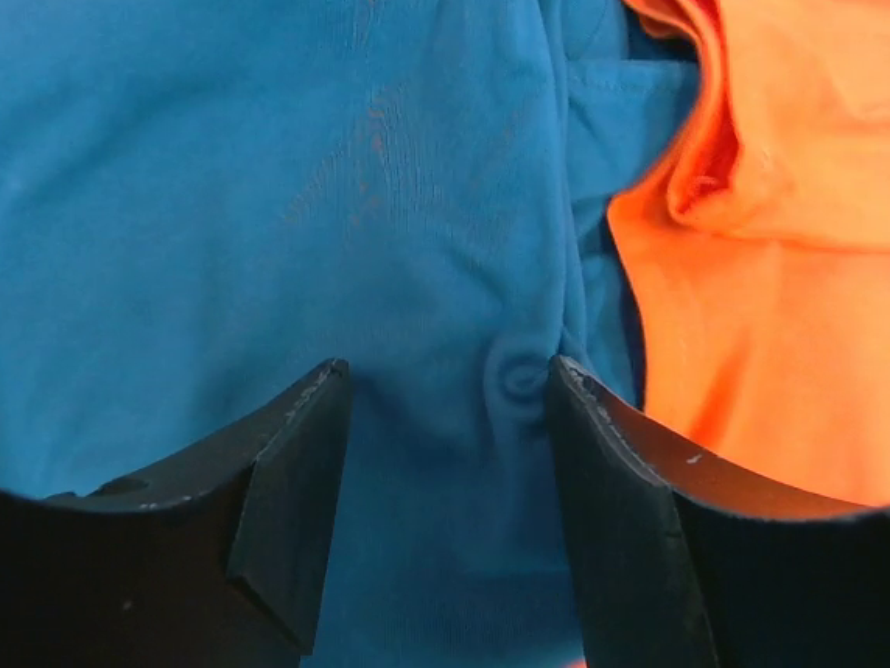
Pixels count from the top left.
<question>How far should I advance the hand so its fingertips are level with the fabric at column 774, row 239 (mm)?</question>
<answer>44</answer>
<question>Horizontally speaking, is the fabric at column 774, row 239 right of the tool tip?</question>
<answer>Yes.</answer>
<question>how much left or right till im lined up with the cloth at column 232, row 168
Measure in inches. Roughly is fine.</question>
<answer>2 left</answer>
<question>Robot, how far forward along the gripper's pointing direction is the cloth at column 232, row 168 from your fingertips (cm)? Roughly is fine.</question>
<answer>5</answer>
